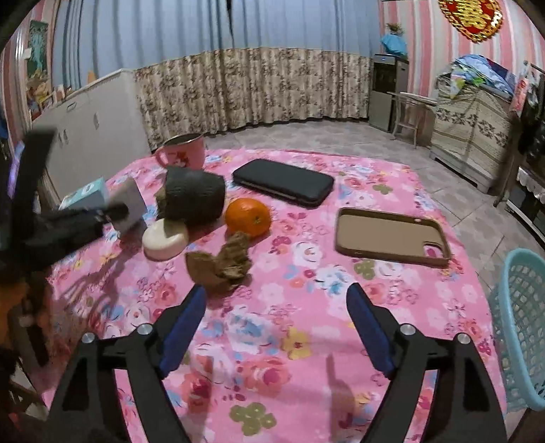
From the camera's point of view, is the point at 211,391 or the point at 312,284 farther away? The point at 312,284.
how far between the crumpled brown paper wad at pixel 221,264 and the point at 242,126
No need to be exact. 2529 millimeters.
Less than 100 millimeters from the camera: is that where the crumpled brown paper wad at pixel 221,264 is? No.
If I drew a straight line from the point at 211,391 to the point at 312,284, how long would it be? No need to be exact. 128 millimeters.
